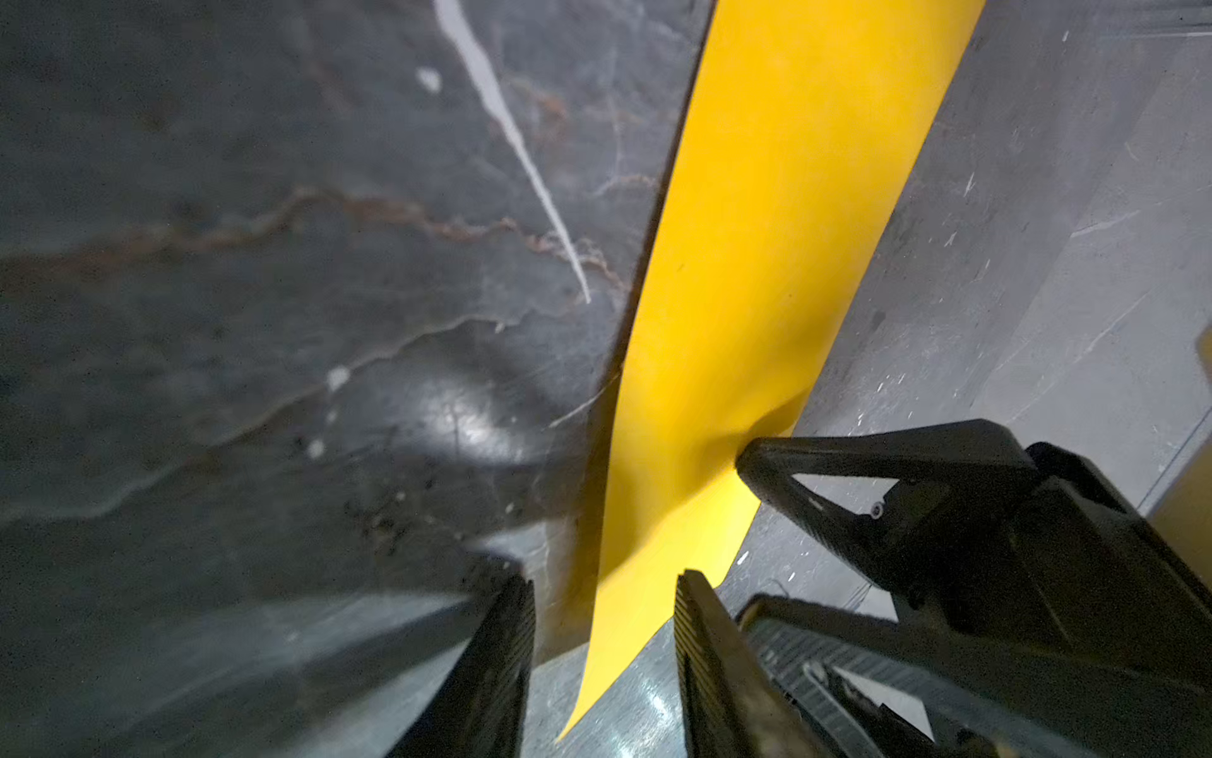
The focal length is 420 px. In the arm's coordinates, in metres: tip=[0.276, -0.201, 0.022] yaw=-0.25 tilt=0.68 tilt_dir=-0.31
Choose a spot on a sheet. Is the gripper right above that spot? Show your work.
Sheet: at (755, 263)
Spot straight below the gripper: (567, 562)
Offset right in the picture ≈ 0.054 m
Offset up in the picture ≈ 0.061 m
Picture right, in the arm's axes = (cos(yaw), sin(yaw)) = (cos(-0.25), sin(-0.25)) = (0.969, -0.247)
Picture up, in the arm's axes = (-sin(yaw), cos(yaw)) = (0.247, 0.969)
Move = offset right * picture right + offset up * picture up = 0.054 * (0.969, -0.247) + 0.061 * (0.247, 0.969) = (0.067, 0.046) m
New position = tip + move = (0.276, -0.201) + (0.067, 0.046) = (0.343, -0.155) m
Distance to move = sqrt(0.067^2 + 0.046^2) = 0.081 m
Lined up (within 0.02 m)? 0.081 >= 0.02, so no
